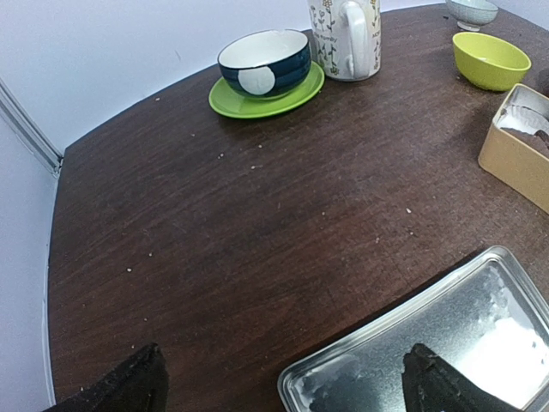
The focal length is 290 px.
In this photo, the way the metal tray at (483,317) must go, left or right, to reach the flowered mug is left.
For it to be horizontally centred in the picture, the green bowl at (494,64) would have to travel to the left.
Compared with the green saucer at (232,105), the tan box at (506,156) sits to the right in the photo.
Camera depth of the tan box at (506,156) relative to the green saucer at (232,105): closer.
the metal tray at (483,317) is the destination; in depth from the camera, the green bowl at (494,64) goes closer
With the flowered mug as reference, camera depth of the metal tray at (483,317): closer.
